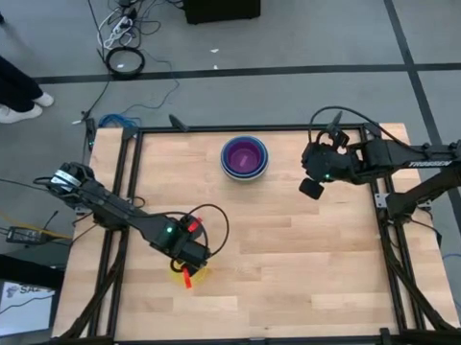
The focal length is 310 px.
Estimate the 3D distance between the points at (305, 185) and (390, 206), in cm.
33.7
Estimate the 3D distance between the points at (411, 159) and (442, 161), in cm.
6.6
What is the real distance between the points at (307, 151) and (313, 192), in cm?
11.0
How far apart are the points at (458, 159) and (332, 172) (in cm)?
25.9
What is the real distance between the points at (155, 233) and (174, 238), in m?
0.04
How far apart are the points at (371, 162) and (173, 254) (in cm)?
48.8
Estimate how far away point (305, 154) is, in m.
0.72
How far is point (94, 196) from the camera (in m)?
0.65
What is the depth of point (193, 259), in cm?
73.5
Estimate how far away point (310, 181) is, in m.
0.76
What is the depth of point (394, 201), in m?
0.91
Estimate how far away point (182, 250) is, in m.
0.74
